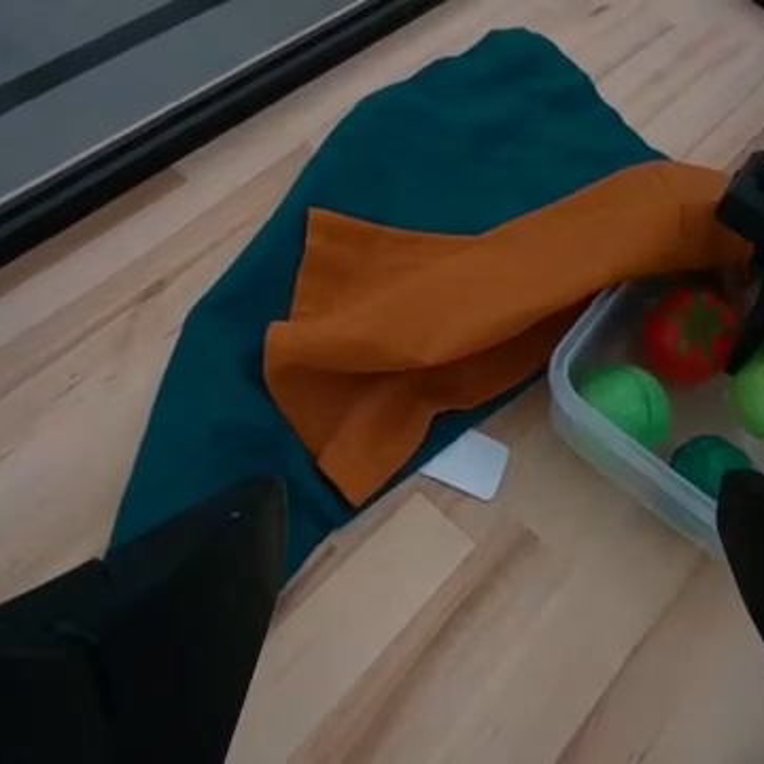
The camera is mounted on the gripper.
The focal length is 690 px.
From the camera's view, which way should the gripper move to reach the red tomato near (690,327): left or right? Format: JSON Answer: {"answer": "right"}
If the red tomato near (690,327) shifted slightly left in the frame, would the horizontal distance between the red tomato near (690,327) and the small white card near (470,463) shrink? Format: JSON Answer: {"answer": "yes"}
